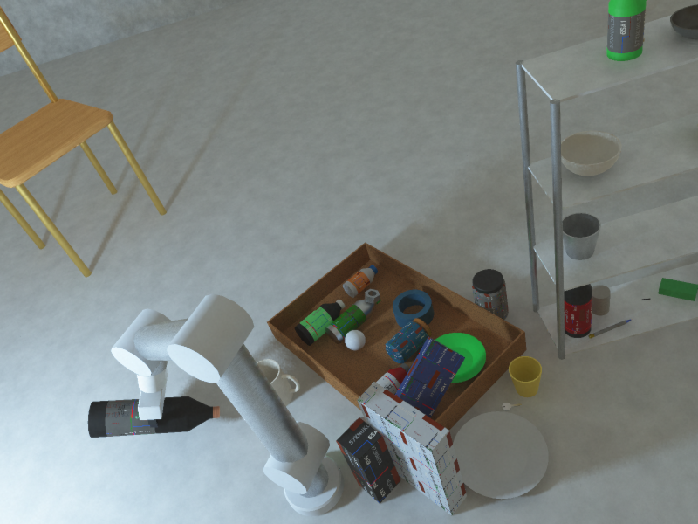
Q1. Work out how far the box near (369, 459) is from the camera's viewpoint. Give it in feet.
A1. I'd estimate 4.1ft.

Q2. What's the distance from my viewpoint to the block near (678, 289), in feet?
A2. Maybe 5.0ft.

Q3. Compute the depth of the bottle near (578, 311) in camera coordinates. Give it in feet.
A3. Somewhere near 4.8ft.

Q4. Work out how far the spot at (334, 499) is from the camera's viewpoint. Give it in feet.
A4. The depth is 4.5ft.

Q5. Could you work out the distance between the spot at (295, 123) and the jar near (490, 292), in feet?
A5. That's roughly 4.9ft.

Q6. which is nearer, the spot at (272, 382) or the spot at (608, 75)
A6. The closer one is the spot at (608, 75).

Q7. In this picture, how far from the camera is the jar near (490, 292), in feet?
A7. 5.1ft or so.

